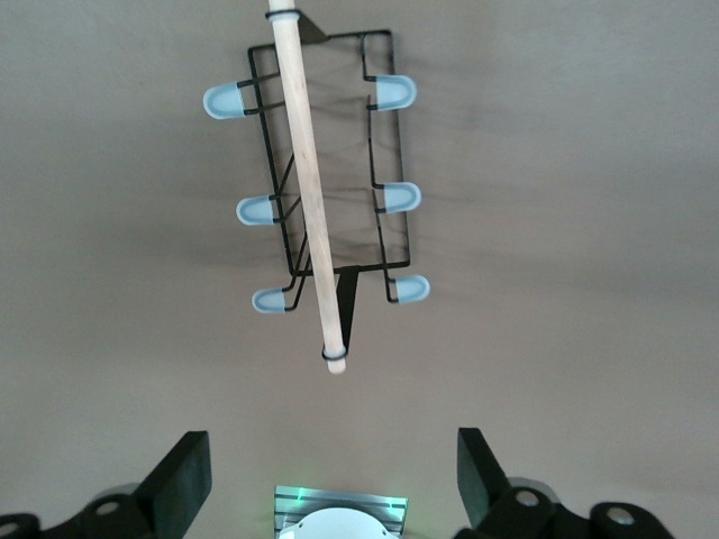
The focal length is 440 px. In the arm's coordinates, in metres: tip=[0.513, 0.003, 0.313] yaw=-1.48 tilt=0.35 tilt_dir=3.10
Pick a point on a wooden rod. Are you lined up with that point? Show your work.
Wooden rod: pixel (285, 28)
Where the gripper would land: (366, 205)
Gap right in the image ≈ -0.034 m
Gap up in the image ≈ 0.149 m
Image right, in the arm's axes = (cos(yaw), sin(yaw)) = (cos(-1.48), sin(-1.48)) = (0.091, -0.996)
Image up, in the arm's axes = (-sin(yaw), cos(yaw)) = (0.996, 0.091)
Move = gap right × image right + gap up × image up = -0.034 × (0.091, -0.996) + 0.149 × (0.996, 0.091) = (0.145, 0.047) m
Target = tip + move = (0.513, 0.003) + (0.145, 0.047) = (0.658, 0.050) m
Length of the move = √(0.145² + 0.047²) = 0.152 m
Lined up (within 0.02 m)? 0.152 ≥ 0.02, so no
